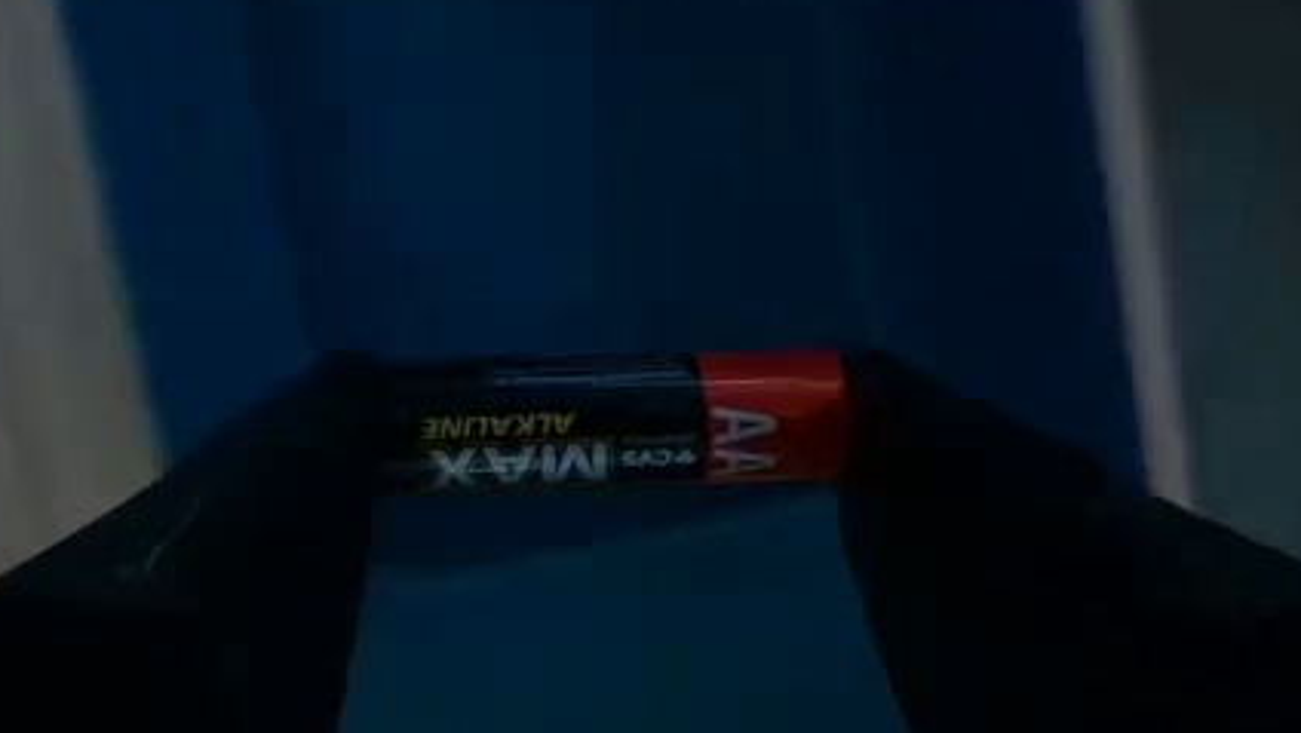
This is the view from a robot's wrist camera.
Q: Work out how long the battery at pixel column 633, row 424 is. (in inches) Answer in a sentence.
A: The span of the battery at pixel column 633, row 424 along its longest direction is 1.7 inches.
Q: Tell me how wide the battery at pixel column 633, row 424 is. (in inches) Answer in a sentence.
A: Measured across, the battery at pixel column 633, row 424 comes to 0.5 inches.
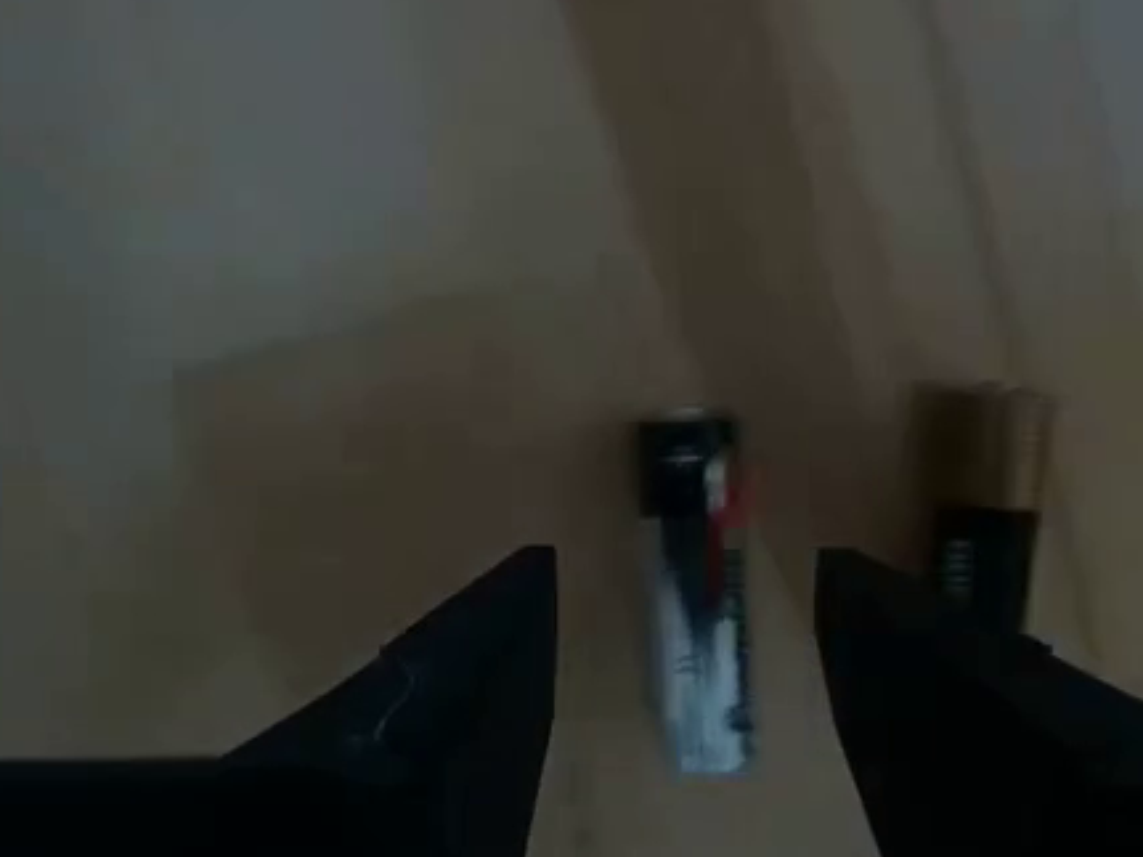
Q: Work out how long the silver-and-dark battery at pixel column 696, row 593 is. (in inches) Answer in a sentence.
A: The span of the silver-and-dark battery at pixel column 696, row 593 along its longest direction is 2.0 inches.
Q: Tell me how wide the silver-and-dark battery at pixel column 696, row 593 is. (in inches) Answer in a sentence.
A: Measured across, the silver-and-dark battery at pixel column 696, row 593 comes to 0.5 inches.
